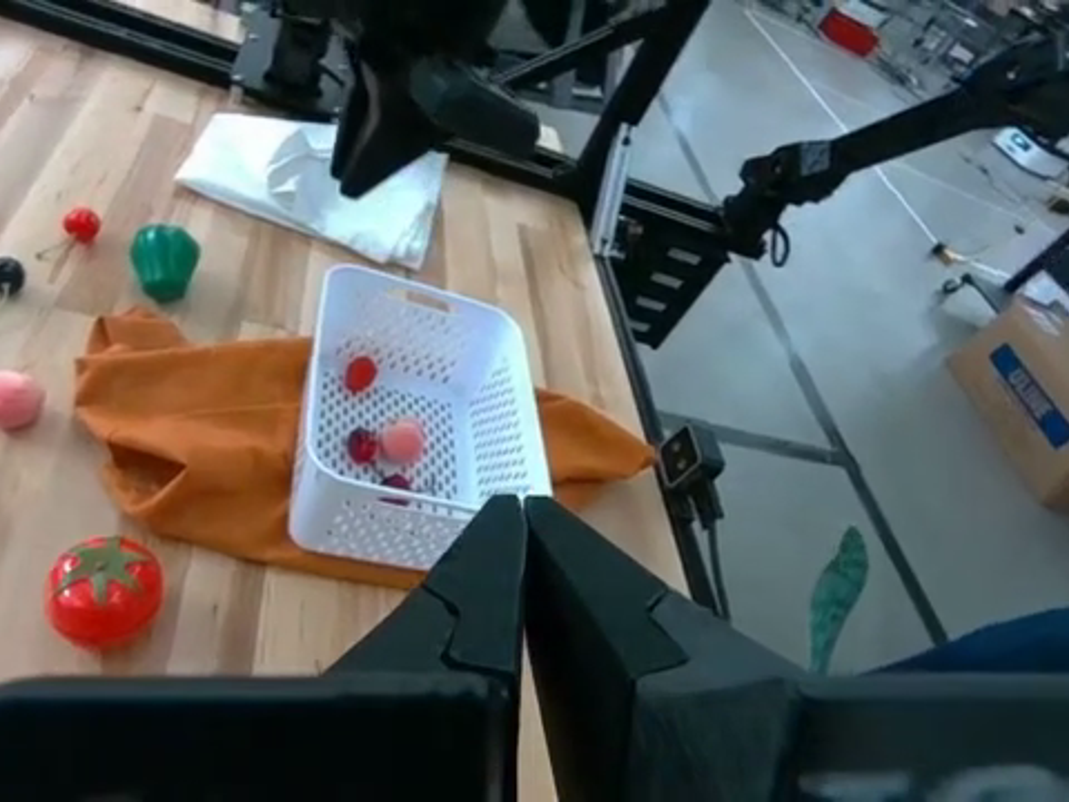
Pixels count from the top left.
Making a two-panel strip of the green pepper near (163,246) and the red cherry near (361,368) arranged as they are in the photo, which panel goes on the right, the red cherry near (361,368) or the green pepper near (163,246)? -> The red cherry
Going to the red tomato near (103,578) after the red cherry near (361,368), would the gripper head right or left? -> Left
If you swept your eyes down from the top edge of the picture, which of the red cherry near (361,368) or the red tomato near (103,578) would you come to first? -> The red cherry
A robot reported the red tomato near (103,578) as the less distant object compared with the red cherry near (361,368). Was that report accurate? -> Yes
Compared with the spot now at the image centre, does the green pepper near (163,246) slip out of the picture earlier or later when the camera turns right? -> Earlier
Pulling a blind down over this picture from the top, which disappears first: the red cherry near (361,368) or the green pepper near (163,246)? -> The green pepper
